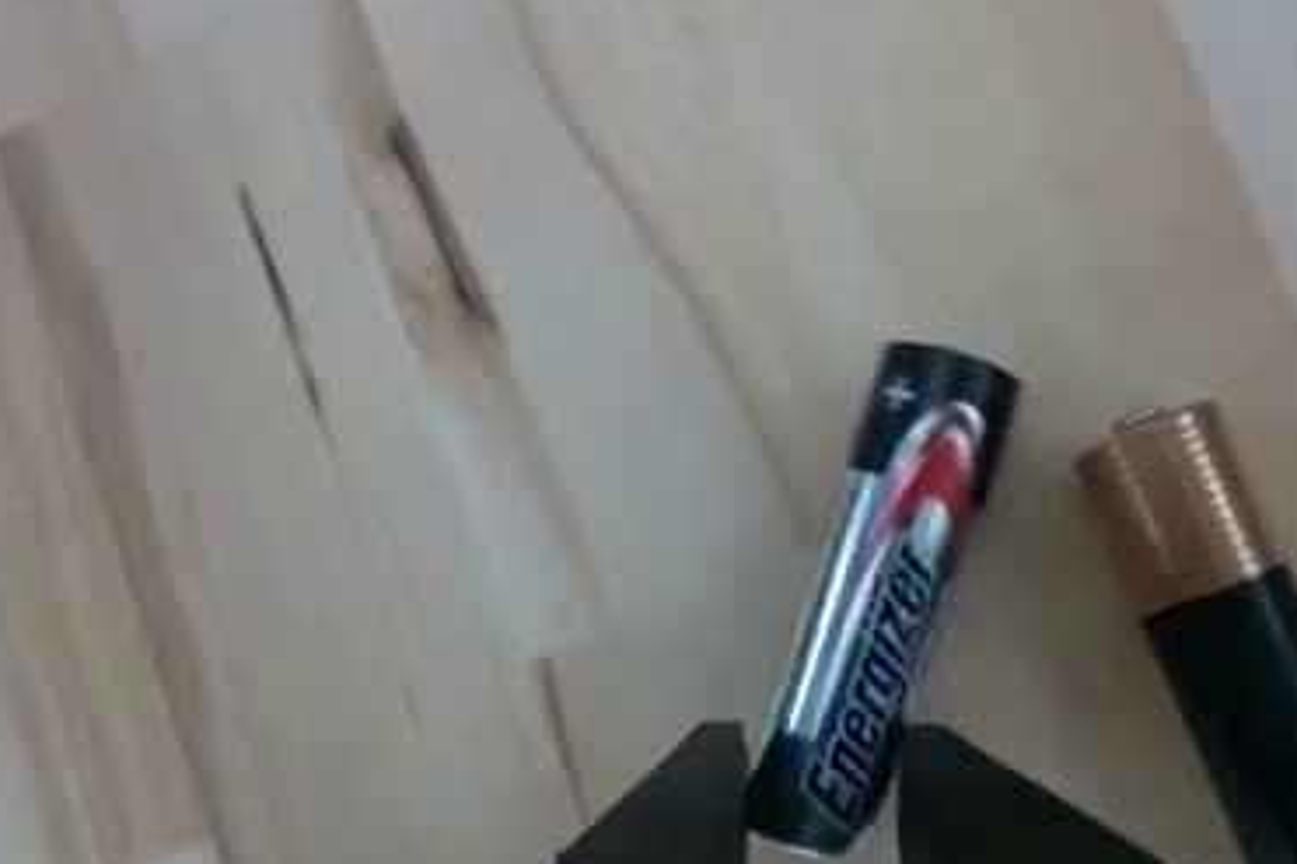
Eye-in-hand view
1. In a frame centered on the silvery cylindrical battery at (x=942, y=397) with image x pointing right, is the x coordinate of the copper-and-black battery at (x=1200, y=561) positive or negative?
positive
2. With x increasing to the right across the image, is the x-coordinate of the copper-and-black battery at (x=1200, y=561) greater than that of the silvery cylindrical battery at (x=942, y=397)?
yes
